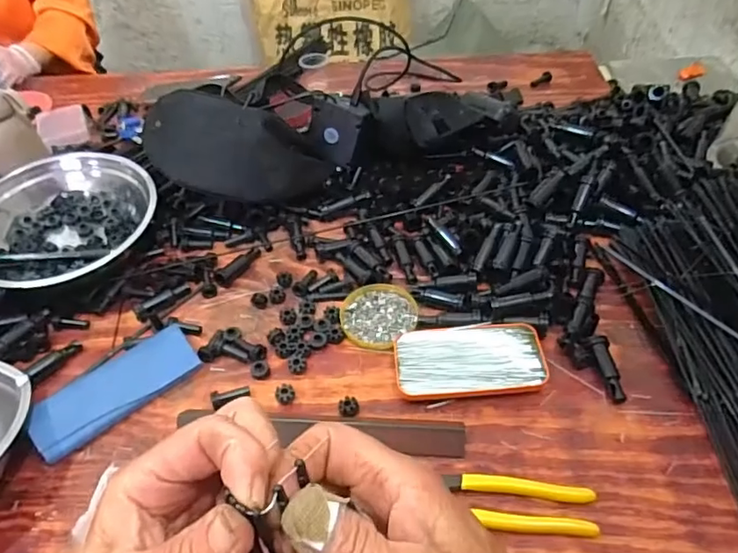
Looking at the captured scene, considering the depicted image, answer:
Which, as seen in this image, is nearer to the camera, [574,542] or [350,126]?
[574,542]

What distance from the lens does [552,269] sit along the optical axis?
612 millimetres

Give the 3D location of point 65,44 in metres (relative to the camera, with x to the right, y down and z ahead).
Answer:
(-0.677, -0.518, 1.218)

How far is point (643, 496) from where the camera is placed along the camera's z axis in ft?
1.500

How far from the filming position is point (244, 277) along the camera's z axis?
672mm

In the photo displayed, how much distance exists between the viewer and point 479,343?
56.4cm

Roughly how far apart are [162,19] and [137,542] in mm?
1961

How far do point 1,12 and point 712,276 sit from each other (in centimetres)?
144.9

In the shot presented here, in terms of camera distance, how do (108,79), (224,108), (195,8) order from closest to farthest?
(224,108) < (108,79) < (195,8)

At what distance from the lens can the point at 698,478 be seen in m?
0.463

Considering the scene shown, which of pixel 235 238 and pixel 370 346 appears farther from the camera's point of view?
pixel 235 238

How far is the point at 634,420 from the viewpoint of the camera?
0.510 meters

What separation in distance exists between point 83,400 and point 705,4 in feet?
4.089

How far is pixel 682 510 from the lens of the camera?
44.6 centimetres

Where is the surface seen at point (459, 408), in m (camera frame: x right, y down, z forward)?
(0.087, 0.127, 0.524)

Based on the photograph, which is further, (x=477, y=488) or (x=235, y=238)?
(x=235, y=238)

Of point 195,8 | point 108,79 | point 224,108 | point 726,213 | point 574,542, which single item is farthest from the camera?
point 195,8

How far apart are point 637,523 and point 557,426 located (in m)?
0.098

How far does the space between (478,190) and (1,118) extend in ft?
2.171

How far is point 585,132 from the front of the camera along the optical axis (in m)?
0.786

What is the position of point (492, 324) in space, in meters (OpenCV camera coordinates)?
(0.129, 0.050, 0.574)

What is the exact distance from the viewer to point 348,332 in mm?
593

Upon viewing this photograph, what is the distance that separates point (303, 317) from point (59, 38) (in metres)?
1.032
